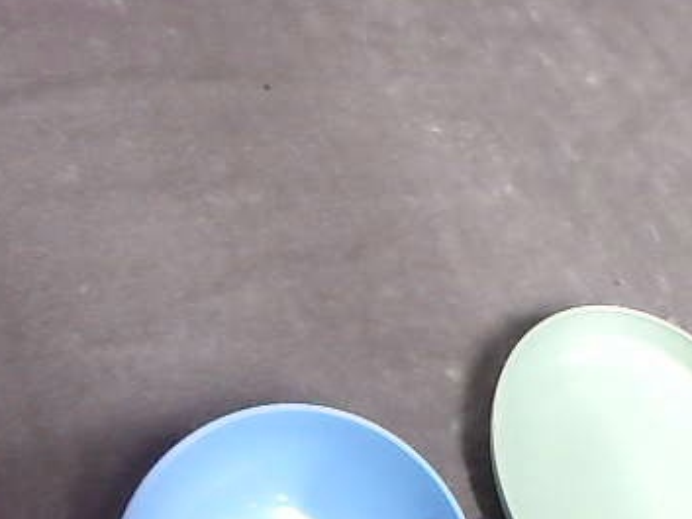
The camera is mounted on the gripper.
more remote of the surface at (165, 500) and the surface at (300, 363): The surface at (300, 363).
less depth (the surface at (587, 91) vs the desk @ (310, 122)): The desk @ (310, 122).
